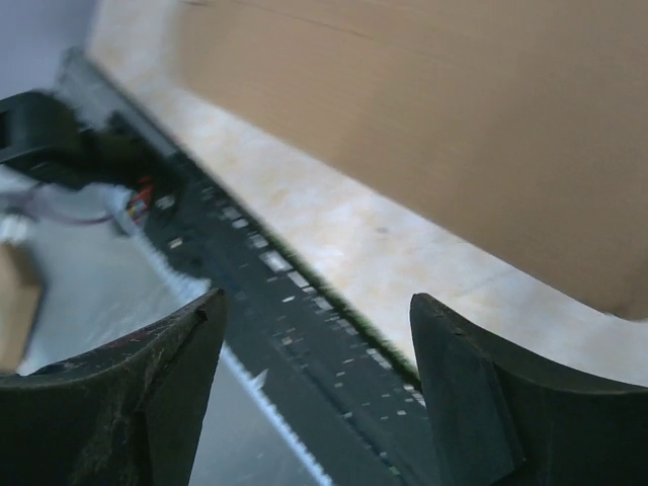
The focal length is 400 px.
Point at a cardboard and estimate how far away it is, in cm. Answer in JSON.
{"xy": [21, 288], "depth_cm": 64.2}
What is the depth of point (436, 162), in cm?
27.8
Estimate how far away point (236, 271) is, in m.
0.394
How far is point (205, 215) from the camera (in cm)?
42.3
